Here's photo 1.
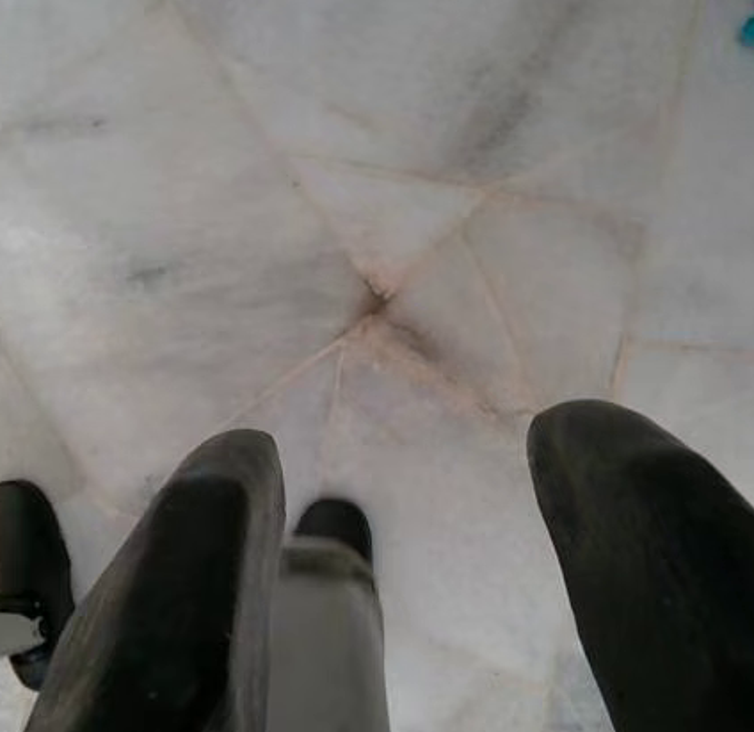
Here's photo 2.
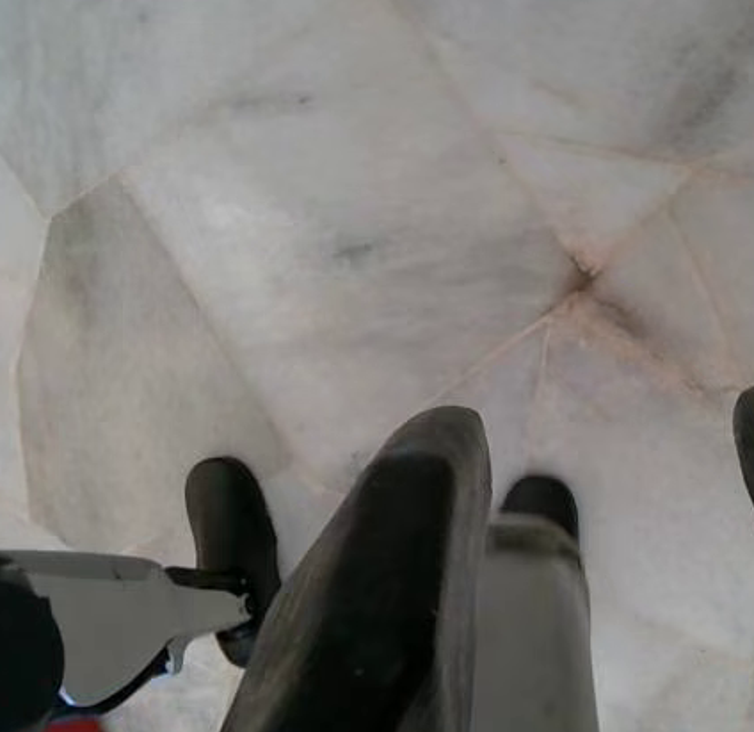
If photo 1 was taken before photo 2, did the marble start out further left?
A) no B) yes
B
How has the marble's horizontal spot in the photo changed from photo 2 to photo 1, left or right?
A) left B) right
A
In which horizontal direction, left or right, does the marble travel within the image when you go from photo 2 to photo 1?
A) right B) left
B
